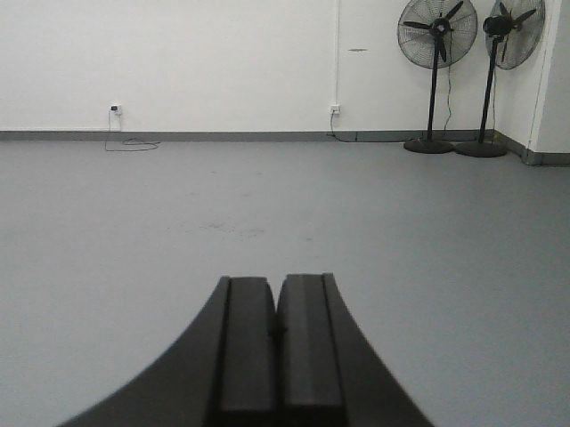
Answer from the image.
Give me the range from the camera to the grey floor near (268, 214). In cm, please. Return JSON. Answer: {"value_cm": 242.6}
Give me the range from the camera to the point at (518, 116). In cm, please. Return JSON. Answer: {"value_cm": 330.5}
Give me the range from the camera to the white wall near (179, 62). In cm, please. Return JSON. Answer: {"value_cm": 373.7}
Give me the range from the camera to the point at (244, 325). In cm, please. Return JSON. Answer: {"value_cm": 11.5}
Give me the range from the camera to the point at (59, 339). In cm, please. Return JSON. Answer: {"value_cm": 149.7}
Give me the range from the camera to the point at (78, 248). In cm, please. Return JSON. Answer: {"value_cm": 209.6}
